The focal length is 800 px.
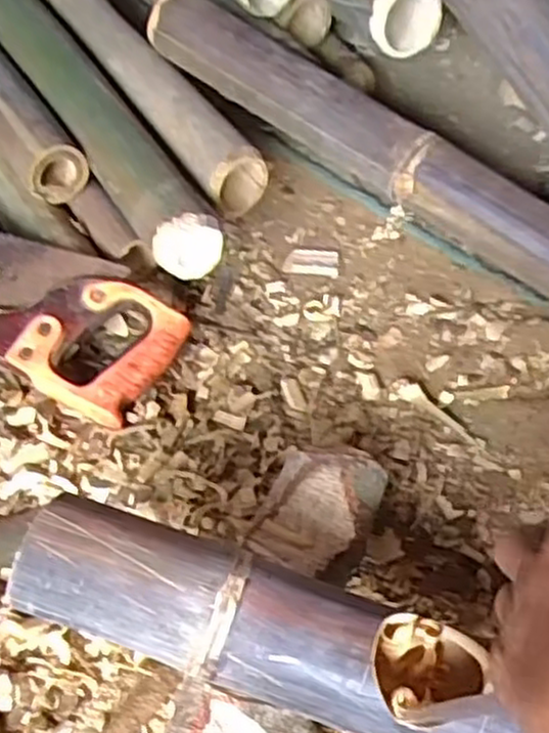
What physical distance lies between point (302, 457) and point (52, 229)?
0.310m

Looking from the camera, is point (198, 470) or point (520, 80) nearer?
point (198, 470)

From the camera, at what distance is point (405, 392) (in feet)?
2.182

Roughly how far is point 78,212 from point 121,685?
425 millimetres

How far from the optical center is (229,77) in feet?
2.456

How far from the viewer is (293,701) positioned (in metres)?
0.417

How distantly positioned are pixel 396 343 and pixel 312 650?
34.7 cm

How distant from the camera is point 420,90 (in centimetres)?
93.5

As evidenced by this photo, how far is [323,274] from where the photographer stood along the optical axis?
0.758m

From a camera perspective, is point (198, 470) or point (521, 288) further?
point (521, 288)

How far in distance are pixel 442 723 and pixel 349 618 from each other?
0.233 ft

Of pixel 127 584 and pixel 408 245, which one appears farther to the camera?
pixel 408 245

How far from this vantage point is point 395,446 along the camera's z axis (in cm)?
63.5

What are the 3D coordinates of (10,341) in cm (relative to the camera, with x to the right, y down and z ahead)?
(-21.0, -2.0, 62.7)

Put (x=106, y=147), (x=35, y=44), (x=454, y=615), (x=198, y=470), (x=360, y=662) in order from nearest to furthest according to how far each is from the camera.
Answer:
(x=360, y=662) < (x=454, y=615) < (x=198, y=470) < (x=106, y=147) < (x=35, y=44)

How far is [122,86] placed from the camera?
30.30 inches

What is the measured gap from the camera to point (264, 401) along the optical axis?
0.650 meters

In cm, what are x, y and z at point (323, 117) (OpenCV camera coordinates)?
(4.1, -21.2, 72.4)

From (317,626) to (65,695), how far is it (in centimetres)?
18.8

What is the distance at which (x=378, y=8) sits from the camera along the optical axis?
78.5cm

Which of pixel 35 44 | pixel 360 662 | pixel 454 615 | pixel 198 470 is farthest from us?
pixel 35 44

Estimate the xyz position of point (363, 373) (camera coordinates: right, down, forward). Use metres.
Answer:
(0.074, 0.007, 0.682)

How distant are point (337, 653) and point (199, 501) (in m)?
0.211
